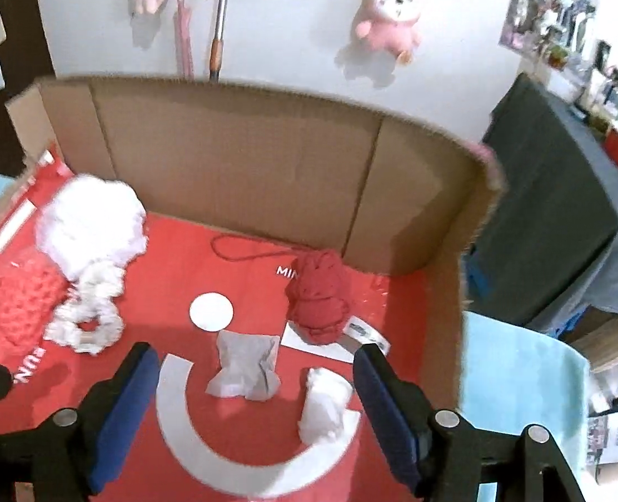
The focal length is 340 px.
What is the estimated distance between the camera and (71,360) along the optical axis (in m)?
0.196

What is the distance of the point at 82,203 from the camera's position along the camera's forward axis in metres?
0.208

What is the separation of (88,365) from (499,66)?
3.817ft

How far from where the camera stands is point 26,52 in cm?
88.7

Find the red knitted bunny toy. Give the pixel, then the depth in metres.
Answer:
(319, 297), 0.229 metres

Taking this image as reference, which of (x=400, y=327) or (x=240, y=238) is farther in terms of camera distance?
(x=240, y=238)

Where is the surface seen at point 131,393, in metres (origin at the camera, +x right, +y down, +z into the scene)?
(-0.048, 0.040, 0.080)

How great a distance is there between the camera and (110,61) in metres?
1.058

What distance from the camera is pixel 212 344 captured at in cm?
22.7

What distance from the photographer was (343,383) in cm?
20.7

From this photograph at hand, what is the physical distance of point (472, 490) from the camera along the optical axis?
5.1cm

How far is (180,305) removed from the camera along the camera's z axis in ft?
0.789

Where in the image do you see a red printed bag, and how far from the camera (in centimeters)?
(168,289), 24.7 centimeters

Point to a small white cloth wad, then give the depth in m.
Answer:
[325, 406], 0.193 m

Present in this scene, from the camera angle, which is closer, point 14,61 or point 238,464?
point 238,464

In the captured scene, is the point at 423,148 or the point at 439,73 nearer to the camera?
the point at 423,148

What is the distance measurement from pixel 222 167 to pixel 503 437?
232mm

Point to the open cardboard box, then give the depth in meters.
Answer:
[257,167], 0.232 meters

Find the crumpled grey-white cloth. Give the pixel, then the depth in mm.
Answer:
[245,364], 210 mm

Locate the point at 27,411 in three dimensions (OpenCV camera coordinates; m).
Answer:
(-0.194, 0.116, 0.162)

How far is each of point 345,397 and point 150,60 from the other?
131.4 centimetres

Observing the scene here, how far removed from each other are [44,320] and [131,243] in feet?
0.302
